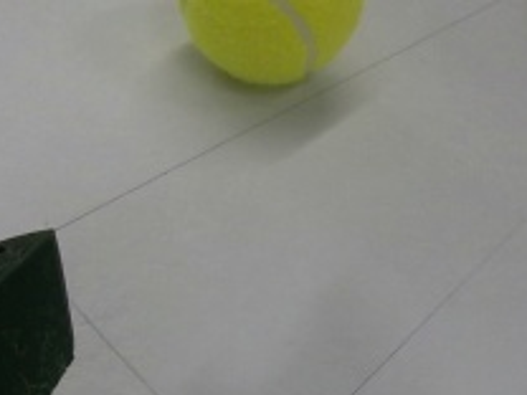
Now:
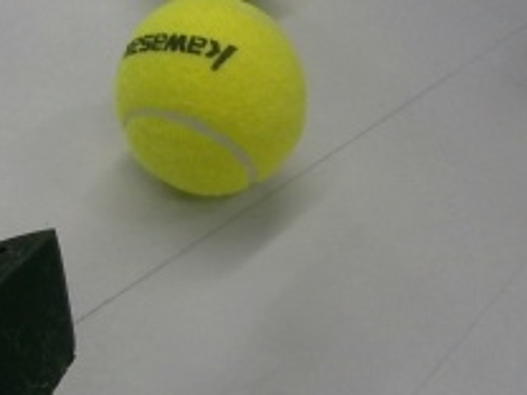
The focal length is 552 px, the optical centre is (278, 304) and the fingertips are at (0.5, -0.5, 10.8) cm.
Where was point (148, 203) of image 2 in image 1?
[202, 90]
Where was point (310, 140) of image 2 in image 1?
[359, 48]
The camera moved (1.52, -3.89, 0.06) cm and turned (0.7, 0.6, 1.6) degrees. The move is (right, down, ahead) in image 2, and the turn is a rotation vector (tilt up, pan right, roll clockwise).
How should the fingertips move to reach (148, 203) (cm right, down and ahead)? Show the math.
Same point in image 1: (202, 90)
Lens distortion: small
Without the rotation = (202, 90) rotated by (-0.7, -0.6, -1.6) degrees = (191, 100)
Disparity in y = 100 - 203 = -103 px
Pixels from centre = 100 - 304 = -204 px
Depth = (focal length · move down - pixels from centre · move ahead) / disparity = (552 · (-3.89) - (-204) · 0.06) / (-103) = (-2147.28 - (-12.24)) / (-103) = -2135.04 / (-103) = 20.7 cm
Right of the camera = (x - centre x) · depth / focal length = (148 - 278) · 20.7 / 552 = -4.9 cm
Down from the camera = (y - centre y) · depth / focal length = (203 - 304) · 20.7 / 552 = -3.8 cm
Offset = (right, down, depth) - fingertips = (-4.9, -3.8, 20.7) - (0.5, -0.5, 10.8) = (-5.4, -3.3, 9.9) cm
Is that point where the fingertips would close? no
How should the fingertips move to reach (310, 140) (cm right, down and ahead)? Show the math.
Same point in image 1: (359, 48)
Lens distortion: small
Without the rotation = (359, 48) rotated by (-0.7, -0.6, -1.6) degrees = (346, 54)
Disparity in y = 54 - 140 = -86 px
Pixels from centre = 54 - 304 = -250 px
Depth = (focal length · move down - pixels from centre · move ahead) / disparity = (552 · (-3.89) - (-250) · 0.06) / (-86) = (-2147.28 - (-15)) / (-86) = -2132.28 / (-86) = 24.8 cm
Right of the camera = (x - centre x) · depth / focal length = (310 - 278) · 24.8 / 552 = 1.4 cm
Down from the camera = (y - centre y) · depth / focal length = (140 - 304) · 24.8 / 552 = -7.4 cm
Offset = (right, down, depth) - fingertips = (1.4, -7.4, 24.8) - (0.5, -0.5, 10.8) = (0.9, -6.9, 14.0) cm
Is that point where the fingertips would close? no
